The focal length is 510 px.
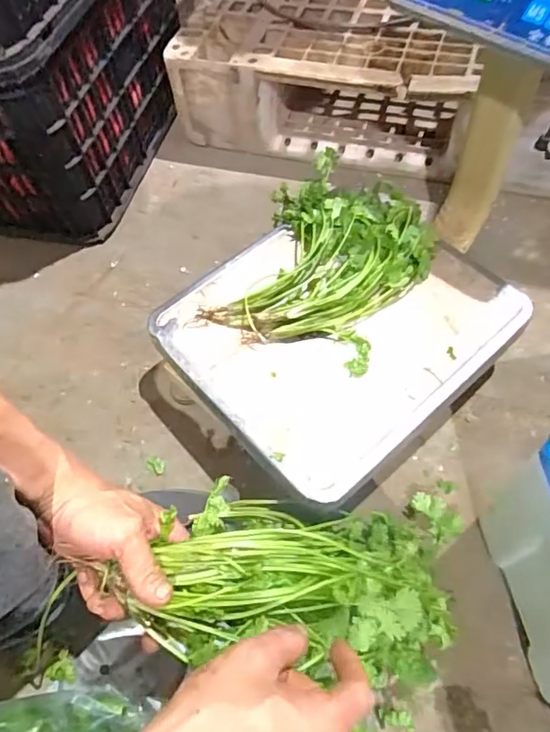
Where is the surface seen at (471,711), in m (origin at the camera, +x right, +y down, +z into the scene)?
(0.173, 0.305, 0.451)

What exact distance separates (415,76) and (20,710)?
83.4 centimetres

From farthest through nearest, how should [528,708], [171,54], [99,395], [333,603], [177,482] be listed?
[171,54]
[99,395]
[177,482]
[528,708]
[333,603]

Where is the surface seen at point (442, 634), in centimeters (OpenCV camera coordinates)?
(14.9, 23.9, 45.5)

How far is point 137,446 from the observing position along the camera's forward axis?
605 millimetres

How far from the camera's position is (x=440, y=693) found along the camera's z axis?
18.13 inches

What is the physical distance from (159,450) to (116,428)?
2.82 inches

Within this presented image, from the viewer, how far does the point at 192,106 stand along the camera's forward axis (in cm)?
82.6

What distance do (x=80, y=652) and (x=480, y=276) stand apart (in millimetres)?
576

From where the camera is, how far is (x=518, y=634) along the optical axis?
0.481m

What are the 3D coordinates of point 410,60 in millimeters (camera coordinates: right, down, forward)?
(194, -436, 729)

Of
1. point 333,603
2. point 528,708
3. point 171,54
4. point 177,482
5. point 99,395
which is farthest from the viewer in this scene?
point 171,54

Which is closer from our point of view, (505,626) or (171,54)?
(505,626)

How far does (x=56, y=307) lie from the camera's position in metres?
0.721

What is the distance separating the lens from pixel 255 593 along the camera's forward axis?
1.200 feet

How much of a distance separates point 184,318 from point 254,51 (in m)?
0.447

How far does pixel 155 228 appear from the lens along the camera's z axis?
0.803 metres

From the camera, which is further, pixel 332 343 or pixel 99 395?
pixel 99 395

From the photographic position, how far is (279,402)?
516 millimetres

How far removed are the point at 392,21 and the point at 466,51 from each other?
0.442ft

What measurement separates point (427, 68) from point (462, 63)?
0.154 feet

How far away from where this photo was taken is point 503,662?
46.7cm
